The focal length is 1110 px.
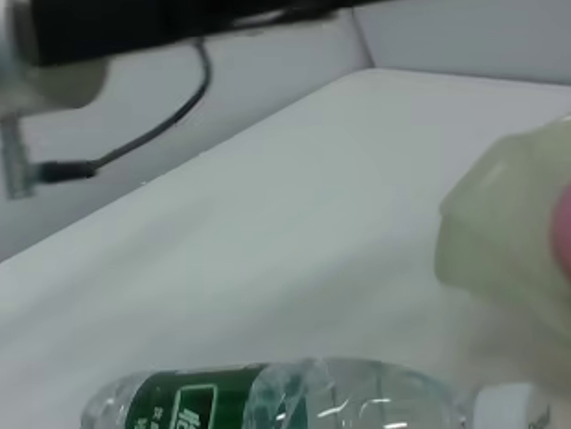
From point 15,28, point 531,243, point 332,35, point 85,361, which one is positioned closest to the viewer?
point 15,28

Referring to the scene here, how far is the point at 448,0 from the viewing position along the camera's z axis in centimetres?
78.0

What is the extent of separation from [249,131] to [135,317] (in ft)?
0.929

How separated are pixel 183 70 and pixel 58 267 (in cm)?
20.1

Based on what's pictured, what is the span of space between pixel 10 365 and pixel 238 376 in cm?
28.5

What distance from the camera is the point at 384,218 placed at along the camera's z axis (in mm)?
636

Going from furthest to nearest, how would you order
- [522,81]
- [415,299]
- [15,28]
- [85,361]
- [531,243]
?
[522,81], [85,361], [415,299], [531,243], [15,28]

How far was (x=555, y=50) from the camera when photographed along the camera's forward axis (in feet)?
2.319

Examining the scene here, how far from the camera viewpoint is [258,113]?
90.6cm

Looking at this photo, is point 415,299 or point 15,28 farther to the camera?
point 415,299

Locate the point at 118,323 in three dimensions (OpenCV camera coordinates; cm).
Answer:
(-9.7, 6.3, 64.3)

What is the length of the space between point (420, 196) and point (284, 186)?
0.411ft

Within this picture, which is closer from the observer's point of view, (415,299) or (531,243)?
(531,243)

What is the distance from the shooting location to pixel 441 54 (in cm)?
82.1

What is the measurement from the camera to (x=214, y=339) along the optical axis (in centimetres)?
57.6

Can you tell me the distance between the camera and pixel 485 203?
0.486m

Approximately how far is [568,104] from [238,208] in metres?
0.217

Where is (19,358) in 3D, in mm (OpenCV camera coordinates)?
(-156, 84, 648)

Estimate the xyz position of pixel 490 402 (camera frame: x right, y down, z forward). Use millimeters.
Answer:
(65, 60, 356)

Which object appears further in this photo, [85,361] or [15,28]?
[85,361]

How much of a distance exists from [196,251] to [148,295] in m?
0.051

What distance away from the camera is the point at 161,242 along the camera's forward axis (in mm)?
738

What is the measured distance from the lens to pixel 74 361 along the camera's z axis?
0.616 m
